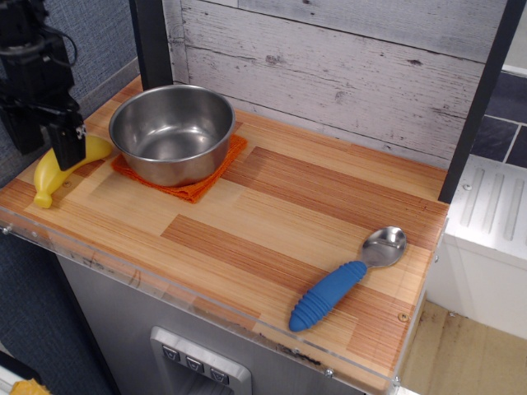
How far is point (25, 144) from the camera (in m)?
0.47
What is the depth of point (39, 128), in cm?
48.2
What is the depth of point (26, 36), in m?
0.39
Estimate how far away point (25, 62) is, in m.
0.40
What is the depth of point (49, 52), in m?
0.42
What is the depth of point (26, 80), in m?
0.41
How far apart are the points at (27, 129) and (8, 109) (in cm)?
2.8
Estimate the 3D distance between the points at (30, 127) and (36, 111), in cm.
3.5
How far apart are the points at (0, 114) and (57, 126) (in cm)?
7.5
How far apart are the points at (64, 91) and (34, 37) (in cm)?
5.0
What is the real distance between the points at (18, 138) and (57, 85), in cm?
7.1
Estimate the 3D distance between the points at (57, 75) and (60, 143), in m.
0.06
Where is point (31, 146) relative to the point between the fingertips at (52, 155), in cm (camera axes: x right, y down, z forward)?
-2.3, -0.9, 0.8
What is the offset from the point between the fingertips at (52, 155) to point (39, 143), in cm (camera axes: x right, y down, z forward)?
-1.9, -1.2, 1.5
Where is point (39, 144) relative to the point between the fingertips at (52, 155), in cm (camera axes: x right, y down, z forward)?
-1.9, -1.2, 1.6
